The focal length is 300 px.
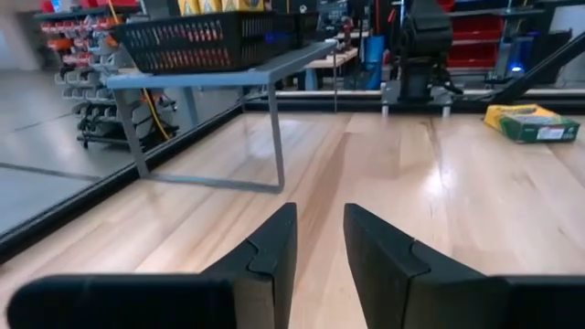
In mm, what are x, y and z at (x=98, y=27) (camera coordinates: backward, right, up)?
(-2270, -1524, 1080)

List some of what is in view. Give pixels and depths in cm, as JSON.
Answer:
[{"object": "grey legged stand", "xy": [216, 81], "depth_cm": 30.4}]

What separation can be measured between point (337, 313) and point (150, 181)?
1.034 ft

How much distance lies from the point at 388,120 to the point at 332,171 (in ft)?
0.72

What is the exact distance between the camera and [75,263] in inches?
10.49

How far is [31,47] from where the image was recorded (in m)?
4.18

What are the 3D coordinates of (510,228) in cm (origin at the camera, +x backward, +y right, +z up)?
(-25.8, 19.0, -5.4)

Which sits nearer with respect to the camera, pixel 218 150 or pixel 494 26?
pixel 218 150

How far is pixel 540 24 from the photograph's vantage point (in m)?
2.95

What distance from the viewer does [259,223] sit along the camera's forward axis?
11.71 inches

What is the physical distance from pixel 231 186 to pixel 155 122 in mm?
2713

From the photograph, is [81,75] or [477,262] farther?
[81,75]

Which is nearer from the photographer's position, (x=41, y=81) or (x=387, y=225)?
(x=387, y=225)

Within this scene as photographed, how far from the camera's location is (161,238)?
0.947 ft

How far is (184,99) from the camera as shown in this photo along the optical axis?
2.62 m

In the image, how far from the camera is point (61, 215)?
1.053 feet

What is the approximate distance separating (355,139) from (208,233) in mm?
280

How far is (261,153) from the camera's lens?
454 millimetres
